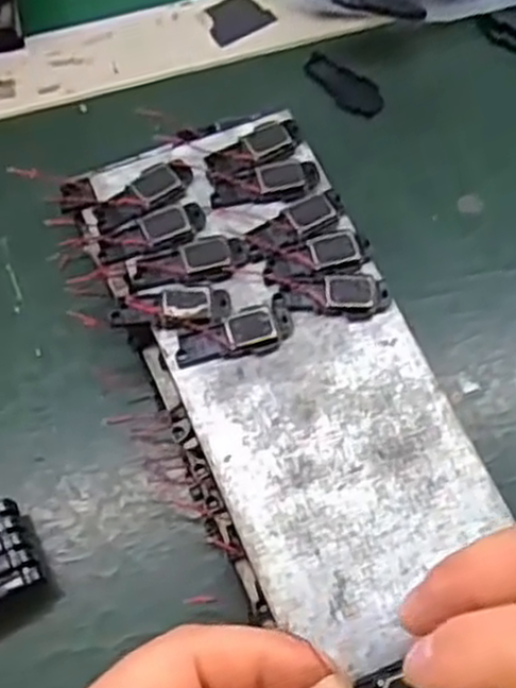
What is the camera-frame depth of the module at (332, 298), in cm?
28.3
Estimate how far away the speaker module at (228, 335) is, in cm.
27.7
